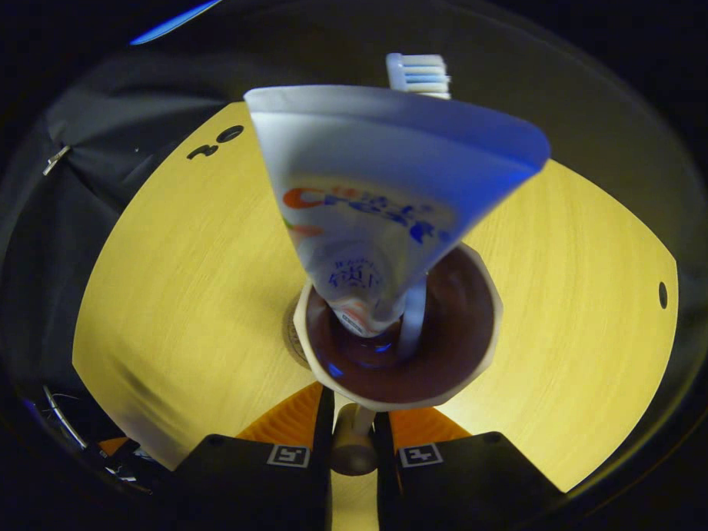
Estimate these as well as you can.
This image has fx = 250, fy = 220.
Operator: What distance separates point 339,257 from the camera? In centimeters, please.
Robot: Roughly 6.5 centimeters from the viewpoint.
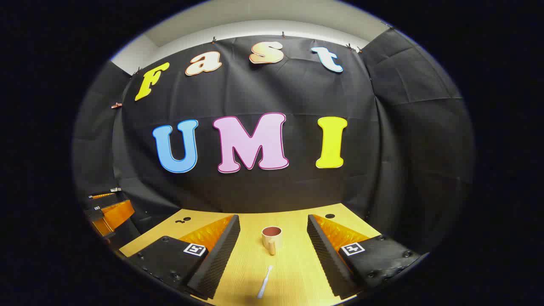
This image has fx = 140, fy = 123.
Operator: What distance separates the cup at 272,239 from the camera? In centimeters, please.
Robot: Roughly 38.8 centimeters from the viewpoint.
